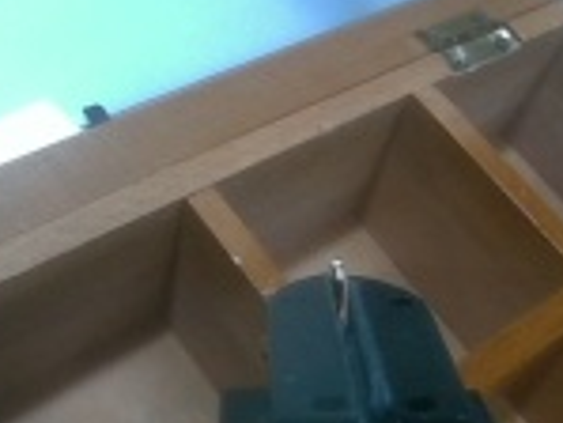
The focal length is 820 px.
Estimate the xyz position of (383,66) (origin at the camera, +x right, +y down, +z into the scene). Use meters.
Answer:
(0.024, -0.033, 0.196)

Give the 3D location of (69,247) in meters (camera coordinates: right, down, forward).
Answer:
(-0.038, 0.007, 0.148)

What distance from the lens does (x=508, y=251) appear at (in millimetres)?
186

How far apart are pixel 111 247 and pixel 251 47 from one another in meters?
0.122

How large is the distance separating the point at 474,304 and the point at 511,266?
0.019 metres

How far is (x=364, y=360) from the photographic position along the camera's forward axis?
0.291 feet

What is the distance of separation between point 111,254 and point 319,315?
7.2 centimetres

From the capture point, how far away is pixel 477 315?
203mm

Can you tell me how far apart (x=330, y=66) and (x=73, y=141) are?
0.206 ft

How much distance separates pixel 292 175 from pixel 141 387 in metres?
0.060

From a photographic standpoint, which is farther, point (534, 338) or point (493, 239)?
point (493, 239)

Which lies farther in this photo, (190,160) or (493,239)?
(493,239)

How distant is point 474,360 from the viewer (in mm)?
154

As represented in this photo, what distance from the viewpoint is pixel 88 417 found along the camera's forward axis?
7.08 inches

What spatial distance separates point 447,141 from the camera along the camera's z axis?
188 millimetres

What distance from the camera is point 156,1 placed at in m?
0.264

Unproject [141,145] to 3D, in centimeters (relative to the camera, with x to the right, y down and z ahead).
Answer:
(-2.9, -1.3, 16.8)

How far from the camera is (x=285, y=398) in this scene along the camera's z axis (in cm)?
8.0

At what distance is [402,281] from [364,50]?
62 millimetres

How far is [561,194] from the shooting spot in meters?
0.249
